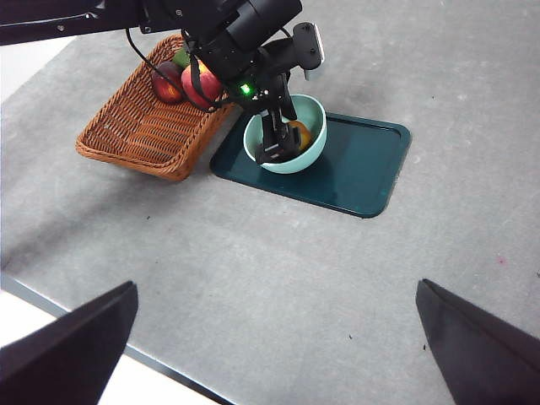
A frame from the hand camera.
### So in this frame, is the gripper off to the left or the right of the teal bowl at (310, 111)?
left

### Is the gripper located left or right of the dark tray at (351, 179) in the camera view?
left

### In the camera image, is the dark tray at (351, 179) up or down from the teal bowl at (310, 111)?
down

